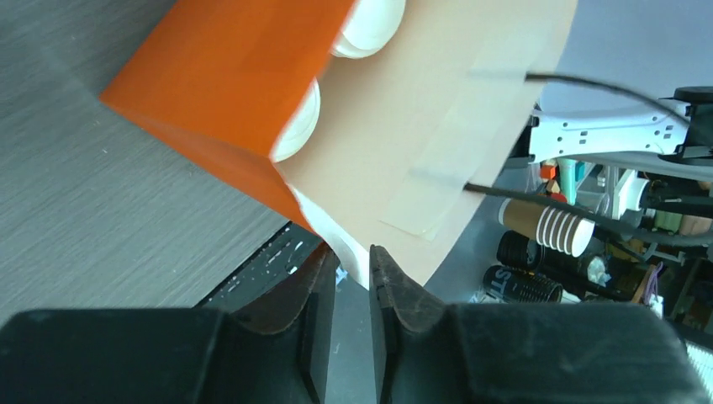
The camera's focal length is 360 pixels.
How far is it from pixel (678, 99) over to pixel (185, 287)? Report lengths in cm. Around 62.7 centimeters.
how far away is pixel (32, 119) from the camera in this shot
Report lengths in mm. About 265 millimeters.
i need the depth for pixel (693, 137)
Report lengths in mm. 441 millimeters, roughly.
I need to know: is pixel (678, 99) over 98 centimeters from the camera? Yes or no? no
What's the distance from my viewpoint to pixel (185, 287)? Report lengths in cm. Approximately 37.5 centimeters.
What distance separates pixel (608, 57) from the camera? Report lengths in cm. Estimated at 62.0 centimeters.
